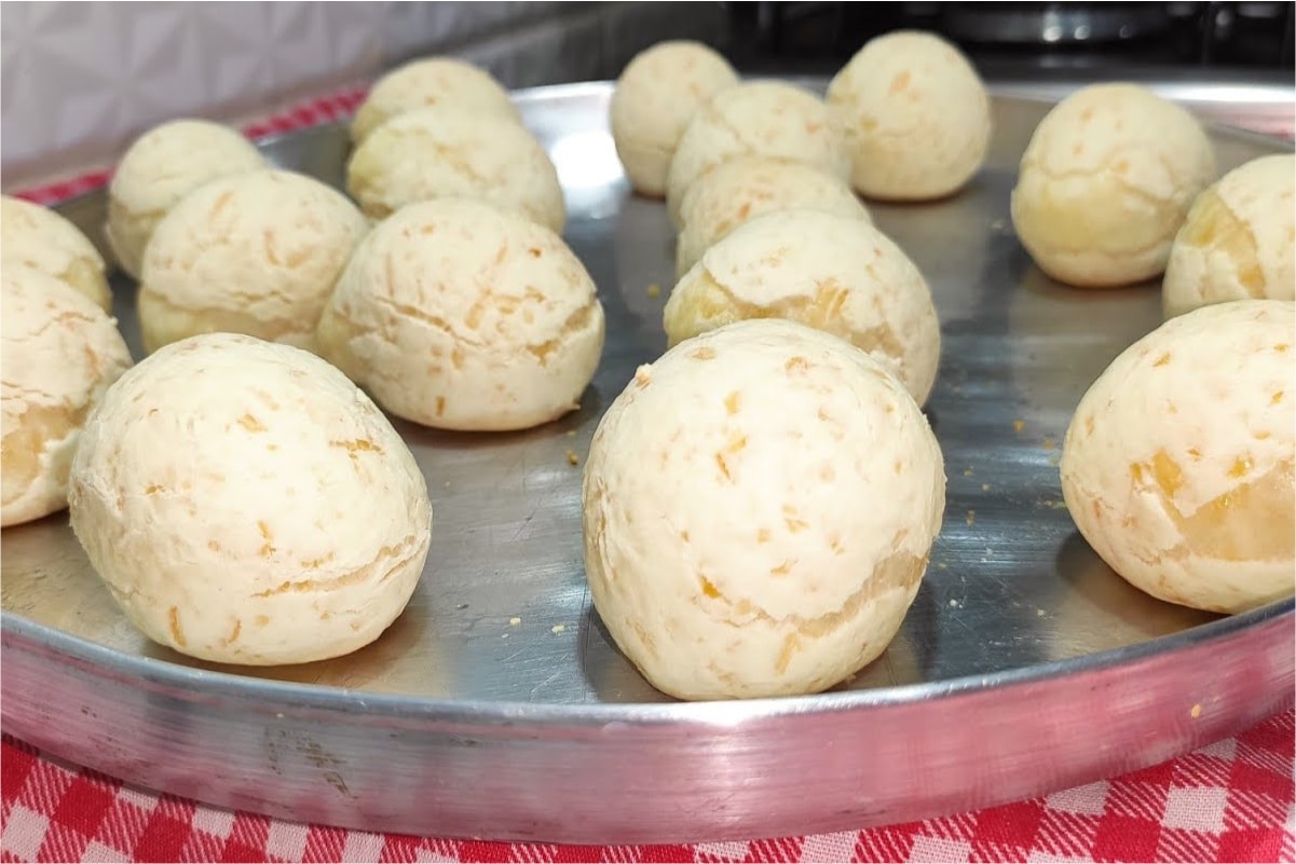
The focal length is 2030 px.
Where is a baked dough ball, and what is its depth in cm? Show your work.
Location: (760, 513)
Opposite edges: (677, 695), (837, 340)
Apparent span = sqrt((837 - 677)^2 + (695 - 340)^2) = 389 px
True span: about 6.0 cm
Depth = focal length * true span / apparent span = 2030 * 6.0 / 389 = 31.3 cm
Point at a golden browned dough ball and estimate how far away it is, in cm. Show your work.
Location: (1108, 186)
Opposite edges: (1049, 273), (1165, 100)
Apparent span = sqrt((1165 - 1049)^2 + (273 - 100)^2) = 208 px
True span: about 4.6 cm
Depth = focal length * true span / apparent span = 2030 * 4.6 / 208 = 44.9 cm
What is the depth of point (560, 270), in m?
0.40
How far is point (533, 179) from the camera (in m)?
0.46
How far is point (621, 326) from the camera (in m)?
0.45
